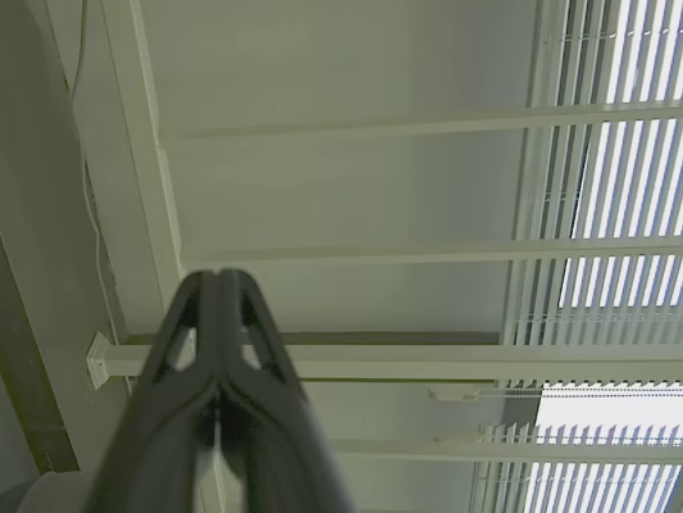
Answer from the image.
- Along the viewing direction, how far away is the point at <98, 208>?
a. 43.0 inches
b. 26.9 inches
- a. 43.0 inches
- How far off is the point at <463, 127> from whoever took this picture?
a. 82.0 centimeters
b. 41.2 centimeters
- a. 82.0 centimeters
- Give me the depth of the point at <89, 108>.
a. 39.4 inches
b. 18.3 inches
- a. 39.4 inches
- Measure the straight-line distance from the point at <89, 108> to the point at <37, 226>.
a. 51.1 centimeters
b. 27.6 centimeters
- b. 27.6 centimeters
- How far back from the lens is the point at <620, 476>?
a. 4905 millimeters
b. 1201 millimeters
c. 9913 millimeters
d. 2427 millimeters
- b. 1201 millimeters
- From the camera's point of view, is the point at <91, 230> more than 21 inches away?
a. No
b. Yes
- b. Yes
